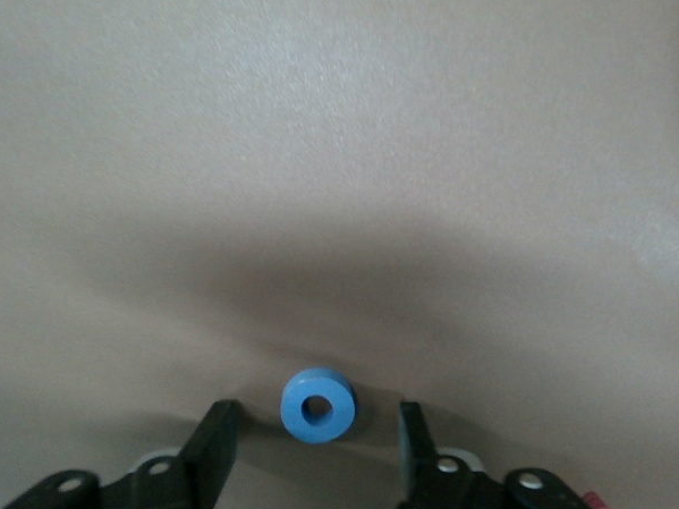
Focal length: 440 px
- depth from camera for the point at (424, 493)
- Approx. 98 mm
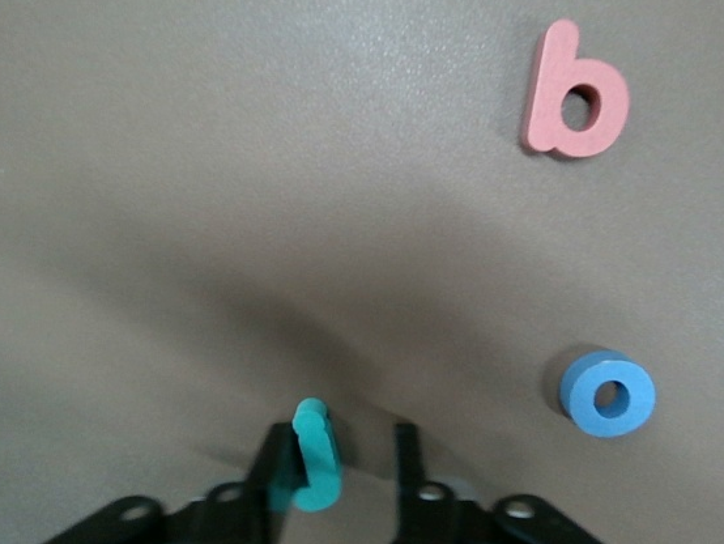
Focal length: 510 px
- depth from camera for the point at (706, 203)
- Approx. 140 mm
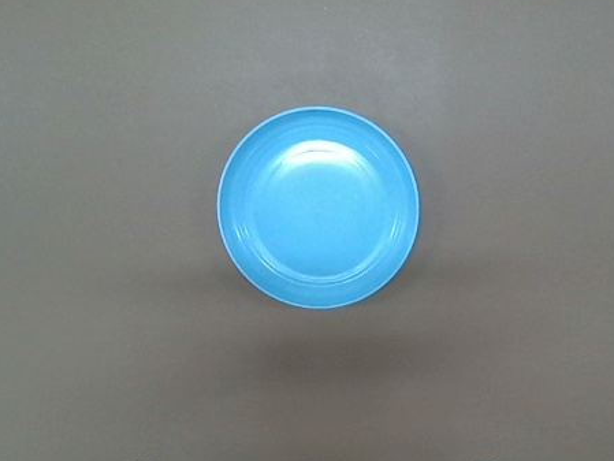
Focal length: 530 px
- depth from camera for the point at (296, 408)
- Approx. 578 mm
